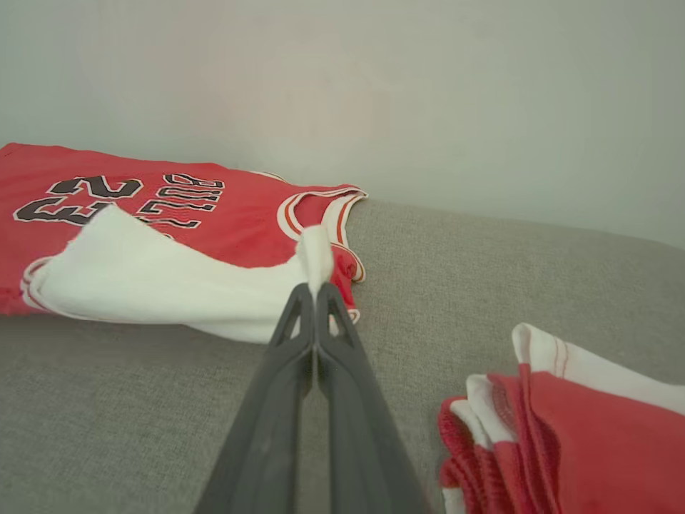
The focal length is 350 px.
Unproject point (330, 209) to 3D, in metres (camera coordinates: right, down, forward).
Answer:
(-0.010, -0.040, 0.292)

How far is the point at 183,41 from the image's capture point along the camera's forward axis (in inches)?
15.37

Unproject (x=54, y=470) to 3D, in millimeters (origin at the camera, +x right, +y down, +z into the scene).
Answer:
(-123, 92, 138)

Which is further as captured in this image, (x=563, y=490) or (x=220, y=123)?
(x=220, y=123)

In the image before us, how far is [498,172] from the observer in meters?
0.426

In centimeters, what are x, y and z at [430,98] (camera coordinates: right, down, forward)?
(9.6, -17.4, 38.5)

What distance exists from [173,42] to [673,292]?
0.553 metres

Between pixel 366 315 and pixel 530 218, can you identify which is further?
pixel 530 218

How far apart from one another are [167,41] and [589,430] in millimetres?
508

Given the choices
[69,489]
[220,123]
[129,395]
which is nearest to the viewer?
[69,489]

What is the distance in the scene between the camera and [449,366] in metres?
0.194

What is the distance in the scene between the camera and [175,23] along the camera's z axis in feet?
1.243

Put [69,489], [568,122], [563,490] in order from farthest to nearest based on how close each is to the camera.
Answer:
[568,122]
[69,489]
[563,490]

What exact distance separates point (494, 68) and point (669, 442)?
345 millimetres

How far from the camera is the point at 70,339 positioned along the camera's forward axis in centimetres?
18.1

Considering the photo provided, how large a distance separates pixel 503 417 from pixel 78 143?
0.660 metres

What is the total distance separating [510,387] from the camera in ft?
0.430

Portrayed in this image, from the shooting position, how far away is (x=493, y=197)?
1.471 feet

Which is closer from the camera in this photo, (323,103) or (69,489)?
(69,489)

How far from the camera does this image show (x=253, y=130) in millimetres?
450

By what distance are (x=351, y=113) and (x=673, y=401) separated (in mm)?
376

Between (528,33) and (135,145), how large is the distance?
1.693ft

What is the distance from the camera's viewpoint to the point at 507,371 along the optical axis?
0.642ft
